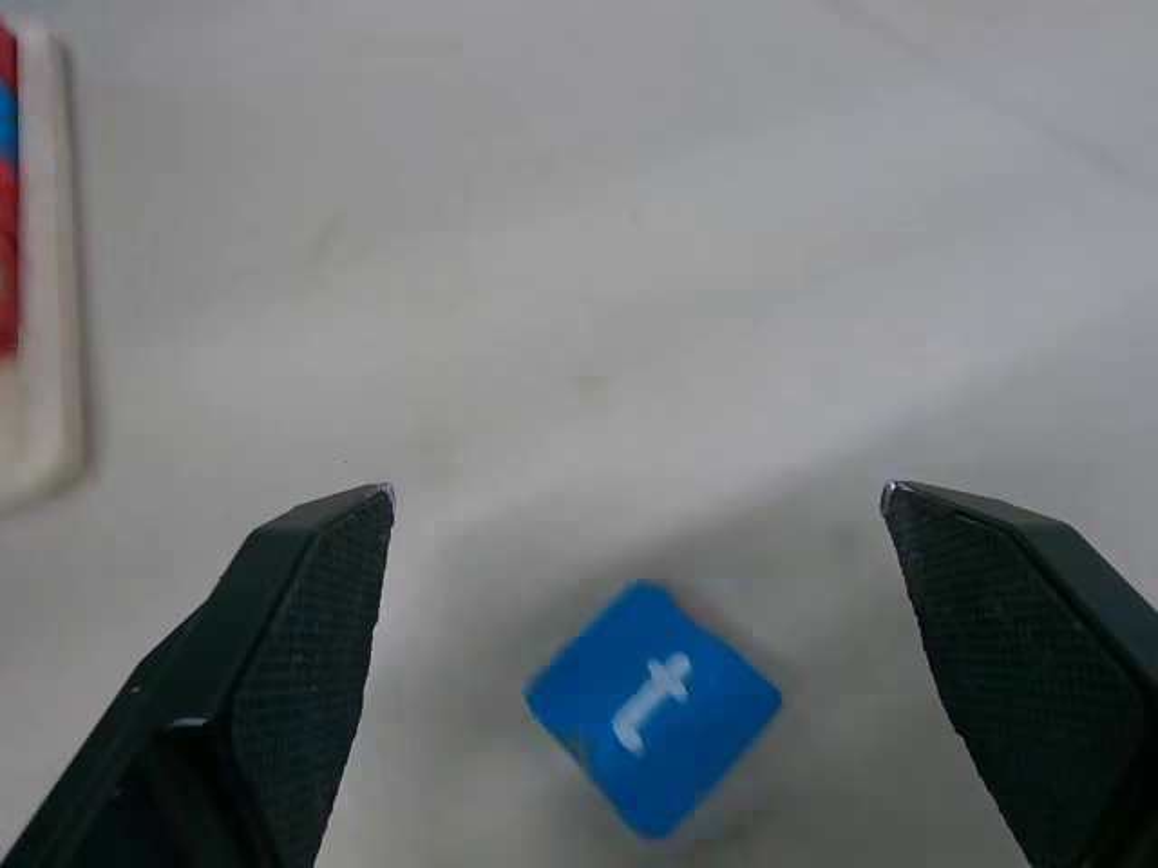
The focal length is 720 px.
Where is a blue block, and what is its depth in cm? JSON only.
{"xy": [648, 700], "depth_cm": 10.5}
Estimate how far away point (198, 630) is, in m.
0.062
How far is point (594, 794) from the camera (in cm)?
10.7
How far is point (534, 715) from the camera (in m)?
0.109
